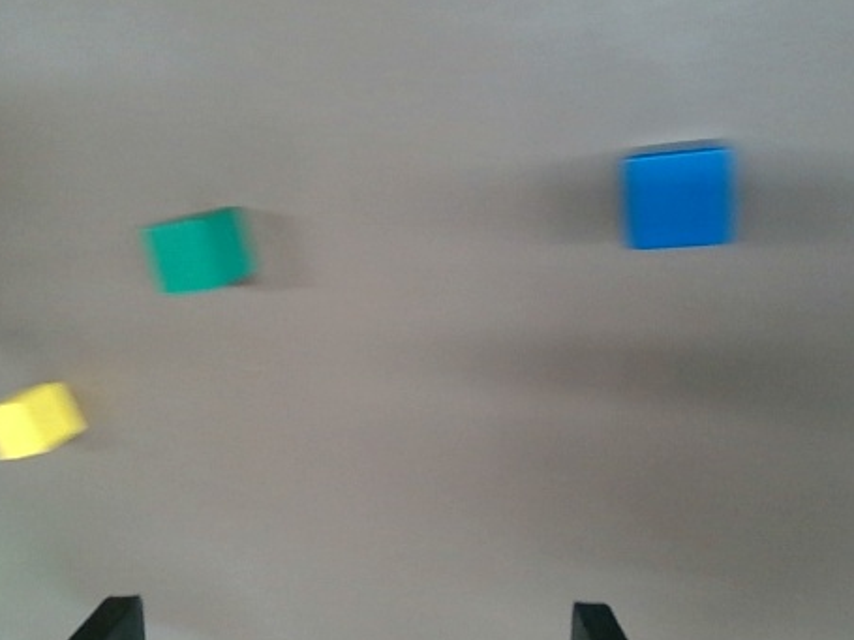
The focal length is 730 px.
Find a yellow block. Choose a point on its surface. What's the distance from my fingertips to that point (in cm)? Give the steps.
Where the fingertips would meet: at (364, 616), depth ≈ 16.4 cm
Yellow block: at (38, 419), depth ≈ 62.9 cm
Ahead = object depth - fingertip depth = 62.9 - 16.4 = 46.5 cm
Right of the fingertips ≈ -31.4 cm
Down from the fingertips ≈ -0.1 cm
Total distance = sqrt(ahead^2 + right^2 + down^2) = sqrt(46.5^2 + (-31.4)^2 + (-0.1)^2) = 56.1 cm
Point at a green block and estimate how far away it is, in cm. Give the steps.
Position in the image: (201, 250)
Opposite edges: (152, 264), (251, 240)
Span in pixels = sqrt((251 - 152)^2 + (264 - 240)^2) = 102 px
True span ≈ 7.1 cm
Distance = focal length * true span / span in pixels = 730 * 7.1 / 102 = 50.8 cm
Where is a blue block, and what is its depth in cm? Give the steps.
Position in the image: (680, 190)
Opposite edges: (624, 200), (734, 194)
Span in pixels = sqrt((734 - 624)^2 + (200 - 194)^2) = 110 px
True span ≈ 5.4 cm
Distance = focal length * true span / span in pixels = 730 * 5.4 / 110 = 35.8 cm
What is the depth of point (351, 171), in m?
0.483
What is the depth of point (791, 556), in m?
0.468
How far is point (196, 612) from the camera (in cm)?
70.1
